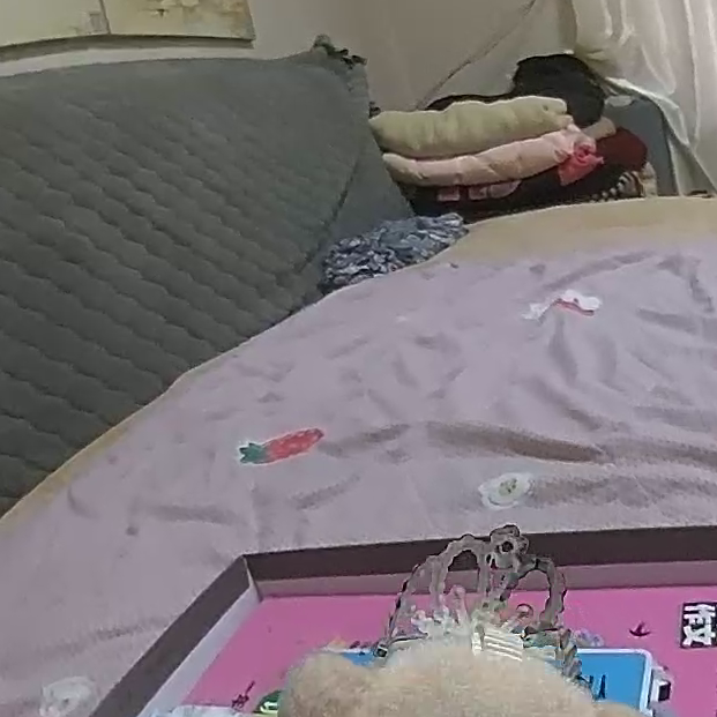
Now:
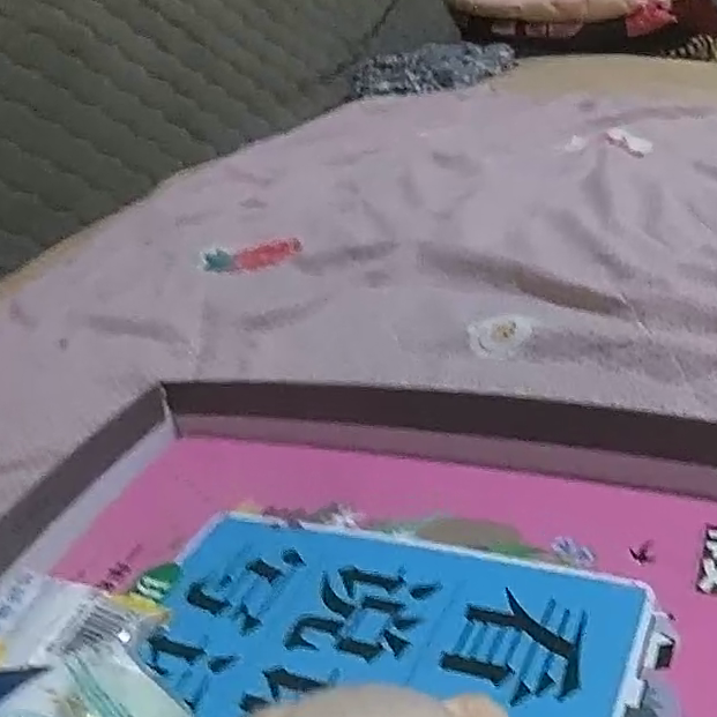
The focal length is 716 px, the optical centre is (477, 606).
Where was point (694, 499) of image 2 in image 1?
[672, 587]
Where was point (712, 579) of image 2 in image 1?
[691, 637]
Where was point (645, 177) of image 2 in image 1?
[598, 333]
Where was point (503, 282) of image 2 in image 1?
[499, 446]
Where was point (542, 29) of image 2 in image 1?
[483, 191]
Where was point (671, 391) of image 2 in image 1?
[643, 512]
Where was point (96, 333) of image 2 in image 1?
[160, 520]
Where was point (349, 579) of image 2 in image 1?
hidden
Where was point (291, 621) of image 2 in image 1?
hidden
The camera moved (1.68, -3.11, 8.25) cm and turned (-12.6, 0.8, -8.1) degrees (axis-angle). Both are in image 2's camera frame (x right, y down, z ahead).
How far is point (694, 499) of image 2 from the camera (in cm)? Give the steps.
In image 1: (672, 587)
Lens distortion: too large to triangulate
Estimated depth ≈ 24.0 cm
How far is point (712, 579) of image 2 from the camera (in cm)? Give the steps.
In image 1: (691, 637)
Lens distortion: too large to triangulate
Estimated depth ≈ 21.4 cm
